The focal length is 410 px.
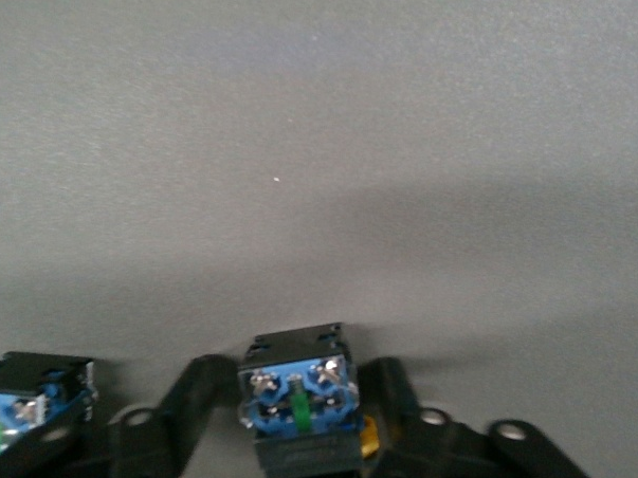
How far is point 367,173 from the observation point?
142 millimetres

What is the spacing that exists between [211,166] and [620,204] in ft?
0.47

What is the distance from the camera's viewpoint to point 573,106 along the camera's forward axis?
0.453ft

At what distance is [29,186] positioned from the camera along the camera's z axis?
5.67 inches

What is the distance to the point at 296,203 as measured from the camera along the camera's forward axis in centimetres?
14.4

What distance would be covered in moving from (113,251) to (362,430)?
107 mm

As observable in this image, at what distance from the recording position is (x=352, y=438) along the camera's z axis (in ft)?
0.42

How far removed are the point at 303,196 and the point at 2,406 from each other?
0.12 meters

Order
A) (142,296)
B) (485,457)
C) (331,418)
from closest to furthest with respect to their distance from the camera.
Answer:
(485,457), (331,418), (142,296)

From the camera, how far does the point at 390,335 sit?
15.2cm

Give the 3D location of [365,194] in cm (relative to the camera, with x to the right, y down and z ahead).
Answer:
(1.6, -1.6, 14.3)

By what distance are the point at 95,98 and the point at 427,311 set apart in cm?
13.9

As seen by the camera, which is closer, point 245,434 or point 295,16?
point 295,16

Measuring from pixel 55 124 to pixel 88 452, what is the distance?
107 mm

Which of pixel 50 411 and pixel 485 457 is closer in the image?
pixel 485 457

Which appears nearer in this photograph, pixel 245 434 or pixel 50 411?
pixel 50 411

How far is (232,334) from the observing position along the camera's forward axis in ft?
0.50

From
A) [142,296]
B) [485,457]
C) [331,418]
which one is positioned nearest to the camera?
[485,457]

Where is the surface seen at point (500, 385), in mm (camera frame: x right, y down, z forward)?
(69, 55, 154)

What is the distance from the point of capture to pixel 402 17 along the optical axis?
134 millimetres

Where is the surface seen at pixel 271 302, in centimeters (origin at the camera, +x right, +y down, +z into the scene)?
(-1.7, 2.3, 15.0)

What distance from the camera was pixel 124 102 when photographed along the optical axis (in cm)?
13.9
